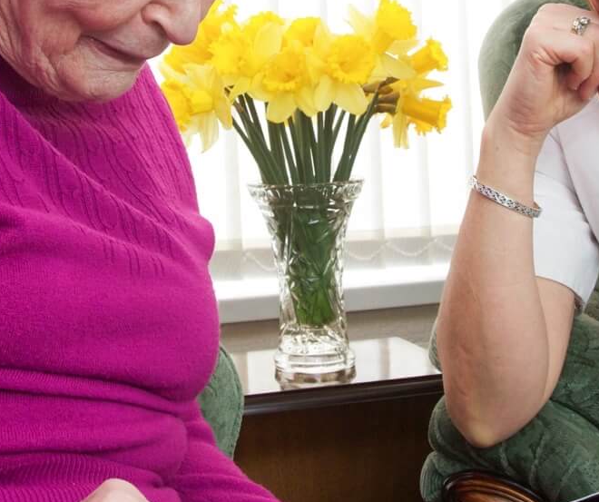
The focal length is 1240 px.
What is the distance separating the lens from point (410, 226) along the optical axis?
253cm

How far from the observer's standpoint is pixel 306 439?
1993 millimetres

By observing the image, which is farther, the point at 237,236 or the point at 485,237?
the point at 237,236

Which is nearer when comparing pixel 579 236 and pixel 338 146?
pixel 579 236

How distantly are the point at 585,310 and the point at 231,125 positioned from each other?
22.3 inches

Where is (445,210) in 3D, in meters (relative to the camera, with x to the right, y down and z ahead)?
(0.30, -0.08, 2.55)

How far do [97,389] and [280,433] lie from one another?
3.17ft

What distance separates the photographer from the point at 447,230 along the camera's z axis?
8.34 feet

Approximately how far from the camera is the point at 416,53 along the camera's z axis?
177 cm

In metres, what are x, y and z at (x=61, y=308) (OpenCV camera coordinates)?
(-0.18, 0.04, 0.98)

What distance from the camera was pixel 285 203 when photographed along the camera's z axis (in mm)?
1802

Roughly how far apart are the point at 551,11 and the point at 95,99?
56 centimetres

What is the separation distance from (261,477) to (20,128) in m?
1.10

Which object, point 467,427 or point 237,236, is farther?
point 237,236

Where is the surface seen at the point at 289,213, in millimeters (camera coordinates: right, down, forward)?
(-13, -54, 1810)

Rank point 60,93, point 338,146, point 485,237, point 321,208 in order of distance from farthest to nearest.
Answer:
1. point 338,146
2. point 321,208
3. point 485,237
4. point 60,93

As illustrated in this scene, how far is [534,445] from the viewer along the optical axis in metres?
1.38

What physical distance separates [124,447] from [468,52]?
5.42 feet

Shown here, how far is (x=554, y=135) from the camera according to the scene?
1463 millimetres

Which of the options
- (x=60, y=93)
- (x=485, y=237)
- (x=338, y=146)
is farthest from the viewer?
(x=338, y=146)

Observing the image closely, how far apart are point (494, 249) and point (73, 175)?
495 millimetres

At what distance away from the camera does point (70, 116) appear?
43.1 inches

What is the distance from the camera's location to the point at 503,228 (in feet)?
4.36
